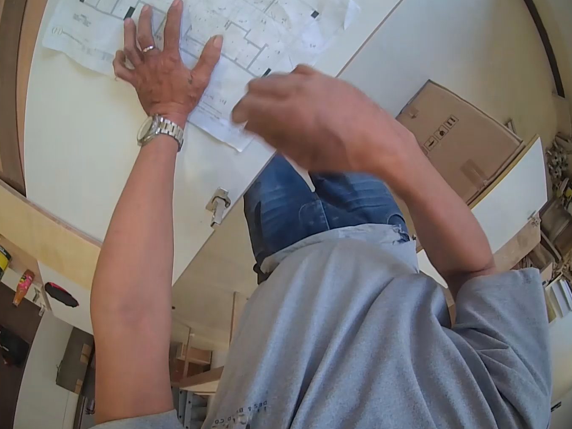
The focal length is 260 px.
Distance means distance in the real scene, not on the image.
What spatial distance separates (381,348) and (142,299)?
0.745ft

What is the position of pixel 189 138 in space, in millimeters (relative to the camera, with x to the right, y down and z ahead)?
(-155, -124, 388)

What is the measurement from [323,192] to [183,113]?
0.382 m

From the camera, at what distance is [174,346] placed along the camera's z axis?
144.37 inches

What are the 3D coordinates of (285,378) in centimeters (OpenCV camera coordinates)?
(0.3, 14.9, 20.3)

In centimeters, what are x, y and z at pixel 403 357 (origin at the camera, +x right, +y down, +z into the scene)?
(10.8, 12.7, 18.8)

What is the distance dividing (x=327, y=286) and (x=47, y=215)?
0.694m

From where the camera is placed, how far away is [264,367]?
21.1 centimetres

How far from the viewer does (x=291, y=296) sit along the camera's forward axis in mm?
302

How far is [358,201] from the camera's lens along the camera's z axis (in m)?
0.547

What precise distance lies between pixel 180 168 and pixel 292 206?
25.6 centimetres

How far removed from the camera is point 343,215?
0.523 metres

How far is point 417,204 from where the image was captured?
0.230 metres

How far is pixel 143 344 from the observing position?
0.591 ft

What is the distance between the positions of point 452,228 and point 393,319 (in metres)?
0.115

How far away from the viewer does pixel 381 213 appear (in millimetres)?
511

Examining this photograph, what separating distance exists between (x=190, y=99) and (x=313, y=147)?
0.704ft

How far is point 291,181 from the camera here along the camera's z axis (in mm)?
662
